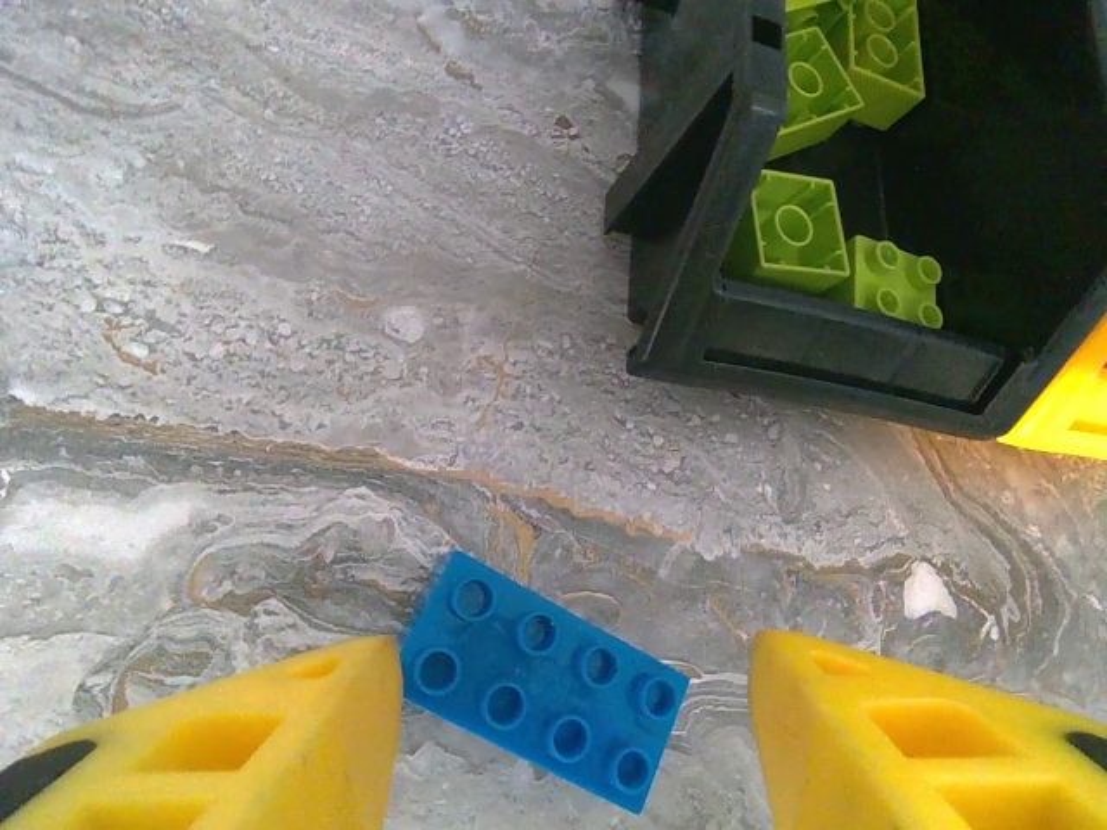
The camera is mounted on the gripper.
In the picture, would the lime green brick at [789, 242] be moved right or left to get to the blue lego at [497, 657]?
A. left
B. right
A.
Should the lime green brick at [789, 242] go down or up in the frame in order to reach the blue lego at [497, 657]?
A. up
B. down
B.
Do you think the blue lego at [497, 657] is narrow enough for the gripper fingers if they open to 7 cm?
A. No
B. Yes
B.
